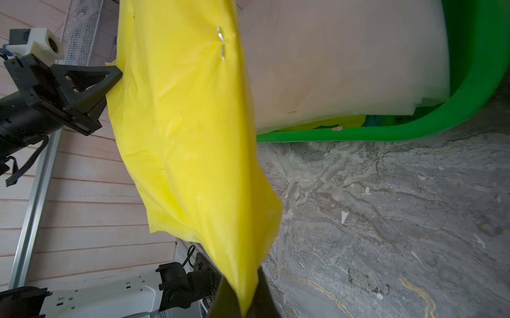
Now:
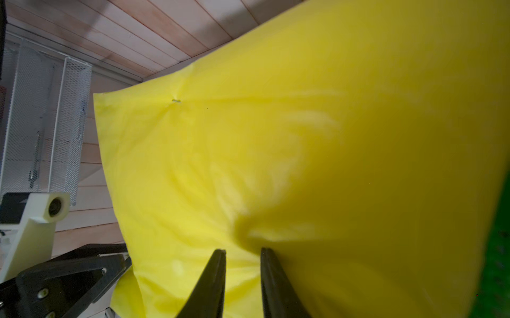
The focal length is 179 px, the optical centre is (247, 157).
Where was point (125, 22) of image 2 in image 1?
out of view
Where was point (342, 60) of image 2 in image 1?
out of view
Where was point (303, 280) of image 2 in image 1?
out of view
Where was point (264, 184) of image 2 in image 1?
out of view
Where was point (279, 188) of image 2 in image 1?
out of view
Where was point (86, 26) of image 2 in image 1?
out of view
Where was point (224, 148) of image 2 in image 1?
out of view
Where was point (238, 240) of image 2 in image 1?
out of view
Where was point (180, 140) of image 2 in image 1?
out of view
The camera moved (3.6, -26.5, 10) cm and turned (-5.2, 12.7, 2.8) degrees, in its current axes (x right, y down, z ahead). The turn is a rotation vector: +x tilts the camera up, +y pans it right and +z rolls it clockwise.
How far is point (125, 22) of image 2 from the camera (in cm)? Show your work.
Match in image 1: out of view, so can't triangulate
Depth by eye ≈ 36.1 cm
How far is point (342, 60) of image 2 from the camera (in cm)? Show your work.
Match in image 1: out of view, so can't triangulate
Depth by eye ≈ 6.7 cm
